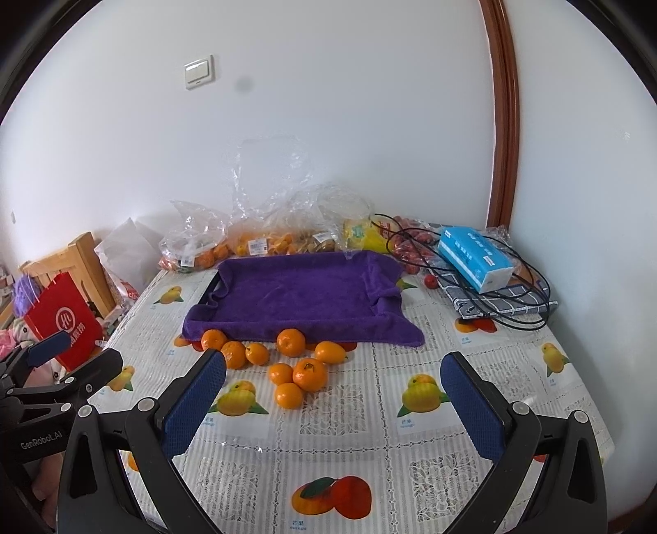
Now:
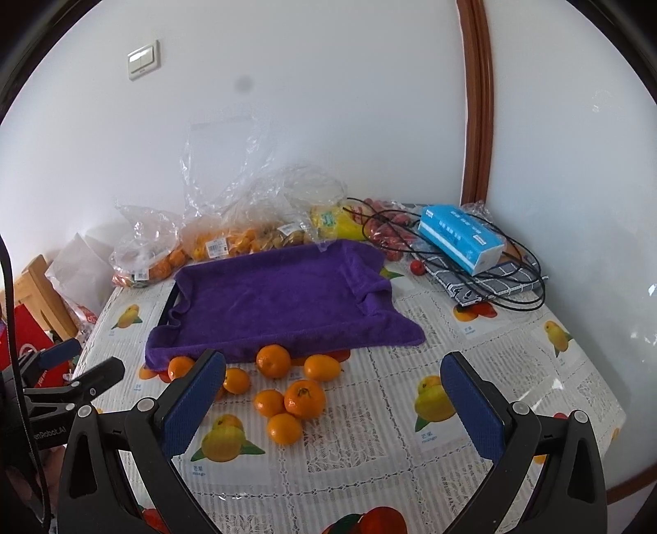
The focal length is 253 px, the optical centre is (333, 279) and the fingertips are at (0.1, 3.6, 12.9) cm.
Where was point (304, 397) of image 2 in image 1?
[309, 371]
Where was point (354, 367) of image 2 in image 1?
[358, 356]
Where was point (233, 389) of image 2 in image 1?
[253, 361]
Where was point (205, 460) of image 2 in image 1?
[217, 413]
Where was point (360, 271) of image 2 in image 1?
[377, 278]
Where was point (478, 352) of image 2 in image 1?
[470, 360]
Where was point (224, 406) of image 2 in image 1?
[244, 374]
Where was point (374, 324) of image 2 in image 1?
[379, 323]
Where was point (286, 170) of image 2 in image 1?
[319, 187]
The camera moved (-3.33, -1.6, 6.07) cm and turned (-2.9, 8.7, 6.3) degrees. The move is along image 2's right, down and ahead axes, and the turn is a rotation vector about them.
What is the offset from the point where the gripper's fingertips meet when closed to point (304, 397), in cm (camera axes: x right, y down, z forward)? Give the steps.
In image 1: (309, 371)
Lens distortion: too large to triangulate
Estimated depth ~ 23.0 cm
Right of the camera ~ -2.9 cm
Down from the camera ~ 11.7 cm
From the fingertips = (right, down, depth) - fingertips = (-2.9, 11.7, 23.0) - (0.1, 3.6, 12.9) = (-3.0, 8.1, 10.1) cm
Between the fingers? no
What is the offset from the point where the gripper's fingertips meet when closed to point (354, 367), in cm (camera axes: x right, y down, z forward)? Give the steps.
In image 1: (358, 356)
Lens distortion: small
Corrected for the turn = (358, 356) rotated by (2.9, -8.7, -6.3) degrees = (327, 341)
Parallax in x = 327 - 354 = -27 px
Pixels from centre = 327 - 333 = -6 px
Depth = (focal length * move right - pixels from centre * move ahead) / parallax = (253 * (-3.33) - (-6) * 6.07) / (-27) = (-842.49 - (-36.42)) / (-27) = -806.07 / (-27) = 29.9 cm
Right of the camera ~ 2.7 cm
Down from the camera ~ 10.8 cm
From the fingertips = (right, down, depth) - fingertips = (2.7, 10.8, 29.9) - (0.1, 3.6, 12.9) = (2.6, 7.2, 17.0) cm
Between the fingers? no
